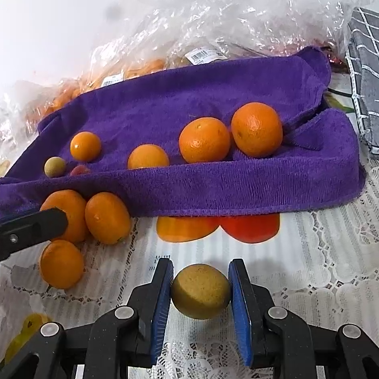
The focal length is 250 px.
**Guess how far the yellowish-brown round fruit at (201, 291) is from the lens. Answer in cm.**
9.8 cm

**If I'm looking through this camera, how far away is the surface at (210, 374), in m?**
0.093 m

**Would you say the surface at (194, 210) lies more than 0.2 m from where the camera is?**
No

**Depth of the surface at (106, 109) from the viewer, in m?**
0.336 m

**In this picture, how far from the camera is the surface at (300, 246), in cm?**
12.9 cm

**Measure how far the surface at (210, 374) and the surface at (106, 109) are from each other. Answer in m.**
0.344 m

